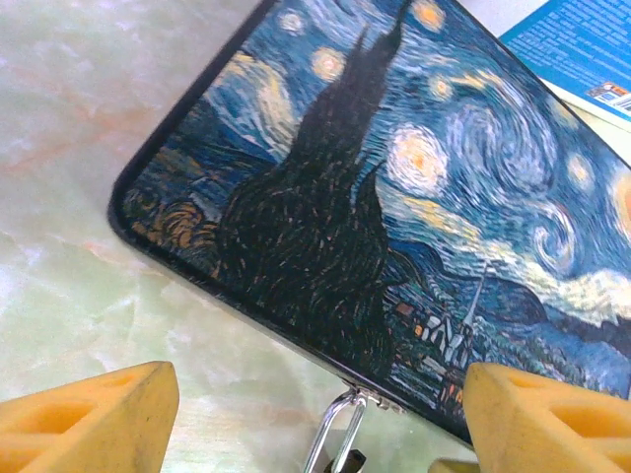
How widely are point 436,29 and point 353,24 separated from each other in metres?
0.04

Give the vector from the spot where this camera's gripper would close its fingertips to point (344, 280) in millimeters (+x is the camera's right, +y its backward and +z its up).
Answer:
(9, -46, 14)

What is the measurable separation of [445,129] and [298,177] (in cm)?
7.4

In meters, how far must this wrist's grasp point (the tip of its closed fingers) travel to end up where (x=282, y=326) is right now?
0.04

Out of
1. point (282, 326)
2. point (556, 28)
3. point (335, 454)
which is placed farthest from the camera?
point (556, 28)

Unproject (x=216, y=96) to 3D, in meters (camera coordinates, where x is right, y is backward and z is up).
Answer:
(-0.035, -0.135, 0.049)

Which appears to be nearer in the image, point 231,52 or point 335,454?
point 231,52

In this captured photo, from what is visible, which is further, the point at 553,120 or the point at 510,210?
the point at 553,120

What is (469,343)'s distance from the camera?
15.8 centimetres

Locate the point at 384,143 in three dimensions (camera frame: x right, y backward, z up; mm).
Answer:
(28, -157, 38)

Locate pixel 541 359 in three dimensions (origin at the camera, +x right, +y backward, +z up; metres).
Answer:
(0.101, -0.171, -0.055)

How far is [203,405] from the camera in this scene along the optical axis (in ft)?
0.64

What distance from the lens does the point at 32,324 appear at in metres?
0.17

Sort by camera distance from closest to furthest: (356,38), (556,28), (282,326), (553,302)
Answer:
1. (282,326)
2. (356,38)
3. (553,302)
4. (556,28)

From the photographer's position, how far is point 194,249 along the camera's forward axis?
0.12 m

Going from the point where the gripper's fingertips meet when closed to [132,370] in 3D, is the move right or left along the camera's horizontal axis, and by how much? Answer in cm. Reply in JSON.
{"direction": "left", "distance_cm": 4.1}

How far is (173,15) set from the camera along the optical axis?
0.22m

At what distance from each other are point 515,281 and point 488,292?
0.056ft

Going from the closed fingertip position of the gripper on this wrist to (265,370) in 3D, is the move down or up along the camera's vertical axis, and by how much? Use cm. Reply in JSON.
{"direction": "down", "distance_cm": 4.3}

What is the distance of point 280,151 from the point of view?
0.459 ft

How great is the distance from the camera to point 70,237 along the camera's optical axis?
7.30 inches

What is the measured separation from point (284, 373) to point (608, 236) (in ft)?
0.62

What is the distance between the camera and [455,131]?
17.2 centimetres

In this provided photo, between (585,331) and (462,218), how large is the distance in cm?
8.7

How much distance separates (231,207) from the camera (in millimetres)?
130

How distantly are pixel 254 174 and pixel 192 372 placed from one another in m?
0.12
